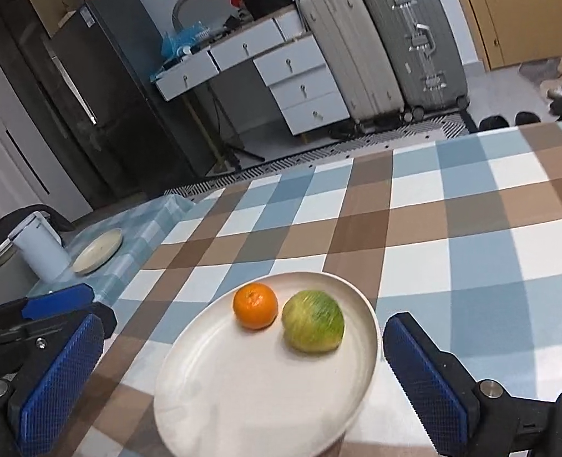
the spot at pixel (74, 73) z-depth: 6.3 ft
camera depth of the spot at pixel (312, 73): 5.4 ft
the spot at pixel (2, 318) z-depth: 0.5 ft
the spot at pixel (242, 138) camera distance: 8.1 ft
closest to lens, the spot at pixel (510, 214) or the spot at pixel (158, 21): the spot at pixel (510, 214)
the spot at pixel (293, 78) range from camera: 5.5 ft
